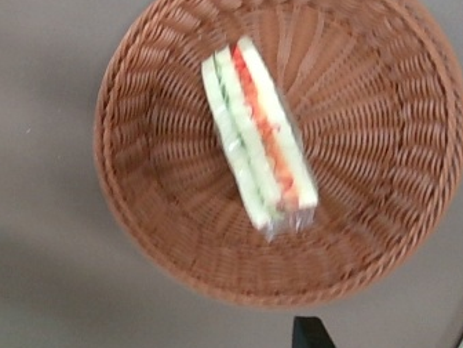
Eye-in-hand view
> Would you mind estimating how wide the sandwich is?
53 millimeters.
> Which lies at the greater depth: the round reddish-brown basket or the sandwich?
The round reddish-brown basket.
